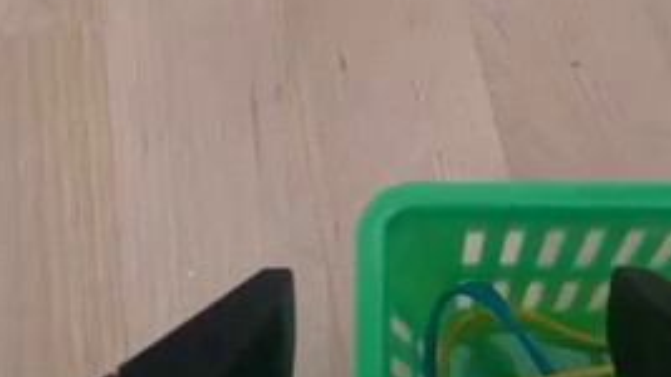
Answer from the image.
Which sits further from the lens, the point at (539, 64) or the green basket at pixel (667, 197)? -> That would be the point at (539, 64).
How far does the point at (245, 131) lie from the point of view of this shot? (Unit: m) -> 0.201 m or so.
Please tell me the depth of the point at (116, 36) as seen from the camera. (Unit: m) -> Around 0.214 m.
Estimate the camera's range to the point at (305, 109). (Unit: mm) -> Close to 202 mm.
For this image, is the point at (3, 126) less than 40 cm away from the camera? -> yes
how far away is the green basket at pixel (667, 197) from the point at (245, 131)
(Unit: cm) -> Roughly 10.5 cm in a straight line.
